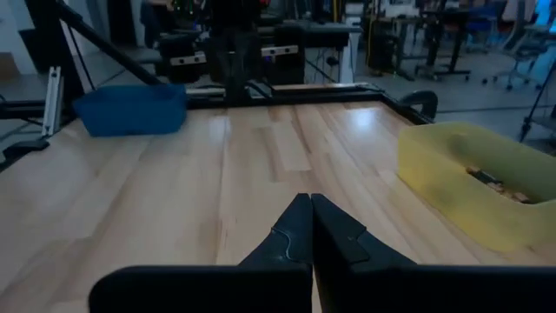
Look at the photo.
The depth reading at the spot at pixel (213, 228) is 0.317 metres.
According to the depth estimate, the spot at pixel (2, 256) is 0.283 metres from the camera.
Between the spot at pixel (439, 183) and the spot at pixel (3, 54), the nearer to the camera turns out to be the spot at pixel (439, 183).
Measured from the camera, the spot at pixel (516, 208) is 0.252 metres away.
